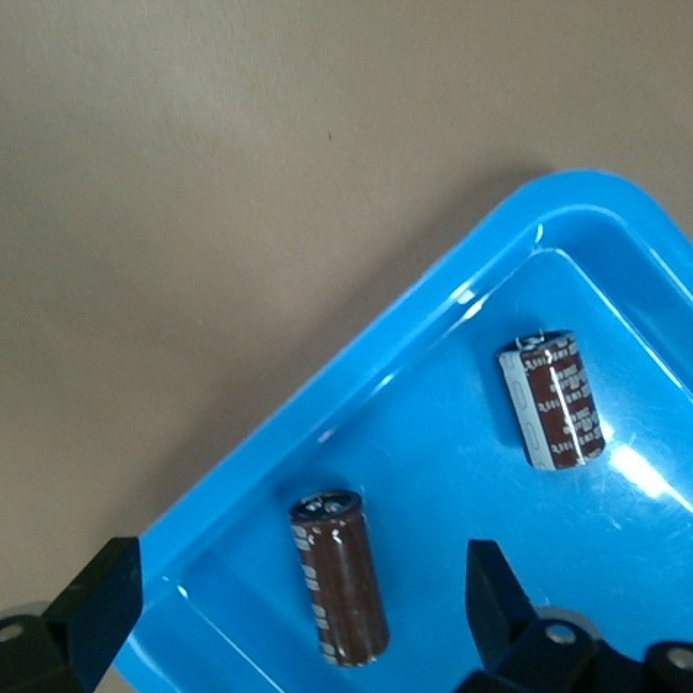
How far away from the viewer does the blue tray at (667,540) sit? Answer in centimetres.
It's roughly 23.6 cm from the lens.
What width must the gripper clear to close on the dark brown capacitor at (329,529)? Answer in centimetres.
It's about 2.6 cm across.
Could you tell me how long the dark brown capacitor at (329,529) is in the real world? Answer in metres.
0.066 m end to end.
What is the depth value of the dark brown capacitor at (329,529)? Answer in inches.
Roughly 8.3 in.
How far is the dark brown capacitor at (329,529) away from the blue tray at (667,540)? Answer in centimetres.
They're about 14.5 cm apart.
